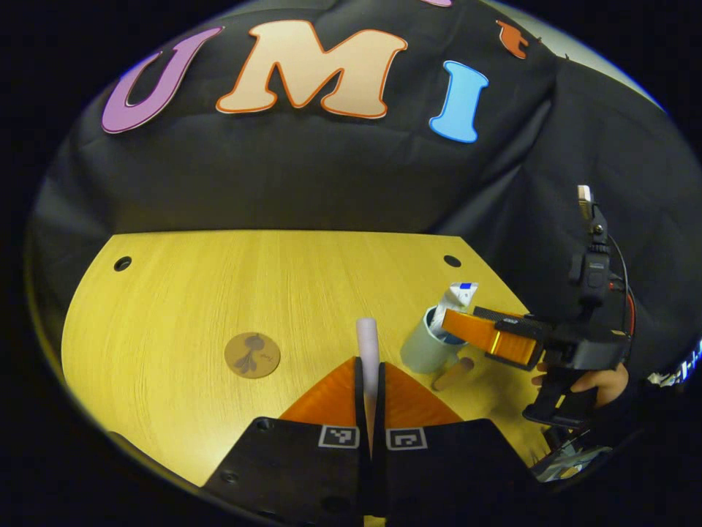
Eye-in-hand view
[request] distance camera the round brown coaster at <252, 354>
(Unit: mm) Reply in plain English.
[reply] 306 millimeters.
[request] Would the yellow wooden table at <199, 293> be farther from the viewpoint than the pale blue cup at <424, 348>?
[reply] Yes
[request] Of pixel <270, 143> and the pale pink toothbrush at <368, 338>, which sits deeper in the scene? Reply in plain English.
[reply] Farther: pixel <270, 143>
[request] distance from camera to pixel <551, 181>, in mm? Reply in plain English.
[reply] Maybe 497 millimeters.
